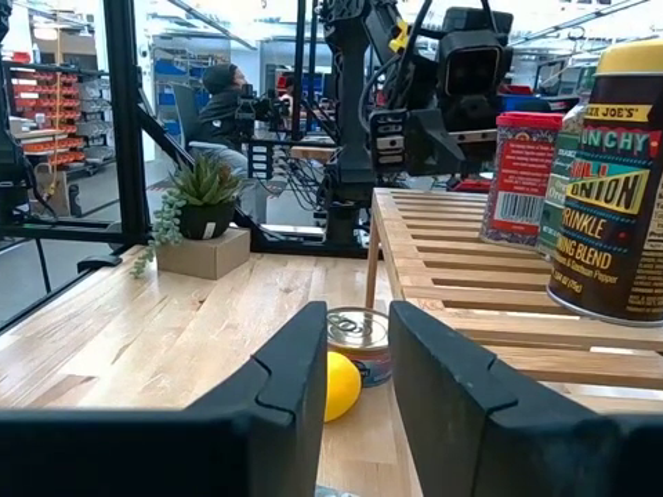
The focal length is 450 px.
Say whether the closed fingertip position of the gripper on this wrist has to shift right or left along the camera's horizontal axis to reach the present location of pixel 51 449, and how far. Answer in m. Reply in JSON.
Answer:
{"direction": "left", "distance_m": 0.028}

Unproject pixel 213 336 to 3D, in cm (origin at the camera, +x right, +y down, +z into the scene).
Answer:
(-13.1, 9.7, 48.9)

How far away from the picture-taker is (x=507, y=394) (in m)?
0.063

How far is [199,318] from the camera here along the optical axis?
0.528 metres

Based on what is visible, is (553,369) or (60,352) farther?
(60,352)

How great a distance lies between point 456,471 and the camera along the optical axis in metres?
0.069

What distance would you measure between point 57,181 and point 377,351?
388.7cm

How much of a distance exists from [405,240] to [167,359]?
0.948 ft

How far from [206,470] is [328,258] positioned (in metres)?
0.708

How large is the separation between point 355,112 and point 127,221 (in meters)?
0.430

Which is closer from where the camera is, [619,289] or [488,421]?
[488,421]

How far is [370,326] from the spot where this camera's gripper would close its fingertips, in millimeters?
340

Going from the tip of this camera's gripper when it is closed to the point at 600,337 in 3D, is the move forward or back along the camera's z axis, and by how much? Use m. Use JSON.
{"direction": "forward", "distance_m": 0.063}

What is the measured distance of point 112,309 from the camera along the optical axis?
533mm

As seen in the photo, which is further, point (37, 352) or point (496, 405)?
point (37, 352)

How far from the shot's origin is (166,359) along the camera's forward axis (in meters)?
0.440

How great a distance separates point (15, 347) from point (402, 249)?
42.2 centimetres

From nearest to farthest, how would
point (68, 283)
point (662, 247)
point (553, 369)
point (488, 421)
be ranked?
point (488, 421), point (553, 369), point (662, 247), point (68, 283)

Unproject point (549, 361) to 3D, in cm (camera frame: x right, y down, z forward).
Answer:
(7.4, 3.9, 15.4)

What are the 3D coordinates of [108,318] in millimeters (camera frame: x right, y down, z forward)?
(-263, 82, 514)

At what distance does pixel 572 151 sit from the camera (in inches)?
9.41

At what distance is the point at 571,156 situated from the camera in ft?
0.788

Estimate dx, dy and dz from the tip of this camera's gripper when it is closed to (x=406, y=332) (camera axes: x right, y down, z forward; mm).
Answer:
(8, -2, -20)

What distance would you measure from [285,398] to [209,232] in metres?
0.611

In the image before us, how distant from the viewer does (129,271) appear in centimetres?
64.6

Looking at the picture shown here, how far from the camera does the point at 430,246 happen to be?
10.56 inches

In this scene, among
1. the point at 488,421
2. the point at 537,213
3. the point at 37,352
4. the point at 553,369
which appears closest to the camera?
the point at 488,421
